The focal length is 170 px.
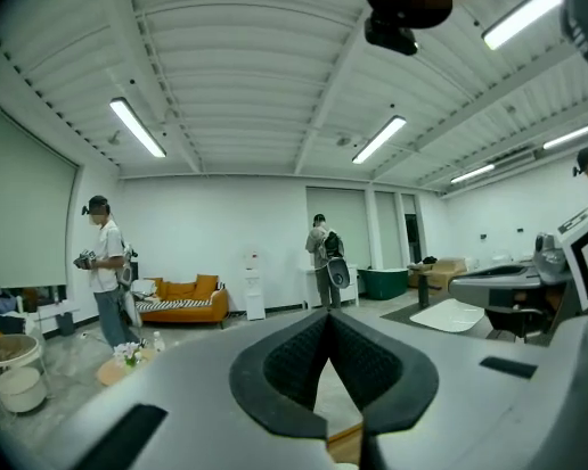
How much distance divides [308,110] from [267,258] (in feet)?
8.040

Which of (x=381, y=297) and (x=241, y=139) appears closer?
(x=241, y=139)

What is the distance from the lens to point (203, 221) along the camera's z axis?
3051mm

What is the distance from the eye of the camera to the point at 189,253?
115.89 inches

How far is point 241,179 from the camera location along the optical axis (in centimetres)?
325.7

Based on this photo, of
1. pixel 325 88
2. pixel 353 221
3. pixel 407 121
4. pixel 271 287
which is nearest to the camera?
pixel 325 88

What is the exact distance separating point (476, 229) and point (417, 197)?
2.001 metres

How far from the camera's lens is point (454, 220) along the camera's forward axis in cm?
388.6

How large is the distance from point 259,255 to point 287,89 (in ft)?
8.046

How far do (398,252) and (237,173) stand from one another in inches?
160.94

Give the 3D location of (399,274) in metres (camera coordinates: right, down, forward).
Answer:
(2.058, 0.821, 2.989)

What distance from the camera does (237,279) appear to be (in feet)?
9.982

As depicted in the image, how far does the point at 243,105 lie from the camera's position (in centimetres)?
175.3

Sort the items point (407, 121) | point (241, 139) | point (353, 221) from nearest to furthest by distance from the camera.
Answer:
point (407, 121) < point (241, 139) < point (353, 221)

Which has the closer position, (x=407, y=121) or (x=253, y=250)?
(x=407, y=121)

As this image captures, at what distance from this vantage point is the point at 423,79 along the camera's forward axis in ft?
3.610

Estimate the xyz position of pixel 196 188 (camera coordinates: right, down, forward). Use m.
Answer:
(-1.858, -0.856, 3.087)

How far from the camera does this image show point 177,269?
2.868m

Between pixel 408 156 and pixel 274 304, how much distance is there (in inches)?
144.21

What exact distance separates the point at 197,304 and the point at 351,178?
367.4cm

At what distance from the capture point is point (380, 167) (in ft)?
10.755

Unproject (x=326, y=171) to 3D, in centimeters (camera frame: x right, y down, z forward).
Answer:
(64.6, -132.3, 338.2)

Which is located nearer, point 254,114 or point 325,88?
point 325,88
